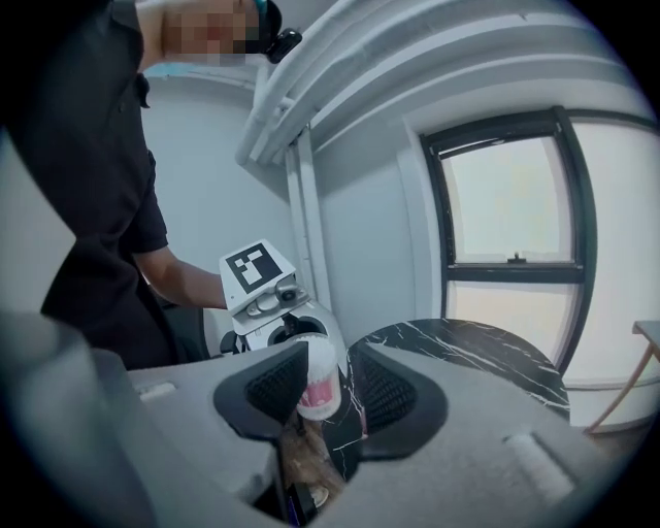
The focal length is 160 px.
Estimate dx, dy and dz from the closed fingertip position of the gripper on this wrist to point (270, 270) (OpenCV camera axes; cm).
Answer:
(-6.7, -4.7, 7.6)

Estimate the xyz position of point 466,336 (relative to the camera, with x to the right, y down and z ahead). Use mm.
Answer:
(572, 300, 501)

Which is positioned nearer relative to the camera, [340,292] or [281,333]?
[281,333]

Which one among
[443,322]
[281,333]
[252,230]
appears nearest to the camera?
[281,333]

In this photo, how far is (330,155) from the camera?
1022 mm

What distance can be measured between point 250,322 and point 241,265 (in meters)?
0.07

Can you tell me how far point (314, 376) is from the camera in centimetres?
11.2

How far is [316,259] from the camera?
1.02m

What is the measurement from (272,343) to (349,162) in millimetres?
1110

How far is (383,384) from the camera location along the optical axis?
0.07 meters

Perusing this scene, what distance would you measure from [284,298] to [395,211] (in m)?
0.79

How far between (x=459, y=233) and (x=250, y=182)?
5.399 feet

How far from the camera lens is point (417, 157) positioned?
63.9cm

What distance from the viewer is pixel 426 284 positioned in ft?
2.35

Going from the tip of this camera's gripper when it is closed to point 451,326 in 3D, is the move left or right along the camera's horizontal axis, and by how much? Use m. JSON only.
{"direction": "right", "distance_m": 0.576}

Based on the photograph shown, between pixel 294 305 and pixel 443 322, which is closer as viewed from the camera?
pixel 294 305

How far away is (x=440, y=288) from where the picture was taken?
2.775 ft

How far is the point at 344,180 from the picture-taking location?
3.215 feet

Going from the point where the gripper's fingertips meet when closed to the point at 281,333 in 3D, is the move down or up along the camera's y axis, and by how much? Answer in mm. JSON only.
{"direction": "down", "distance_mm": 29}

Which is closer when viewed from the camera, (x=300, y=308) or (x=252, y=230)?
(x=300, y=308)

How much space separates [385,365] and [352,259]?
1014 mm

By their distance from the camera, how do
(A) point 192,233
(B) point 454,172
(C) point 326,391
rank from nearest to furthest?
1. (C) point 326,391
2. (B) point 454,172
3. (A) point 192,233

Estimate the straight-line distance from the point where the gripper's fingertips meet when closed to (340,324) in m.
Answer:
1.27

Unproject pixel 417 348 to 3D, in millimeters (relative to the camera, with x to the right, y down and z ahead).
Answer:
(344, 330, 536)

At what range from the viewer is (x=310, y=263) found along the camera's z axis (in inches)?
41.99

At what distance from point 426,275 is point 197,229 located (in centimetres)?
151.0

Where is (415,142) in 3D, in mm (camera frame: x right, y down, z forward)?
(460, -679, 662)
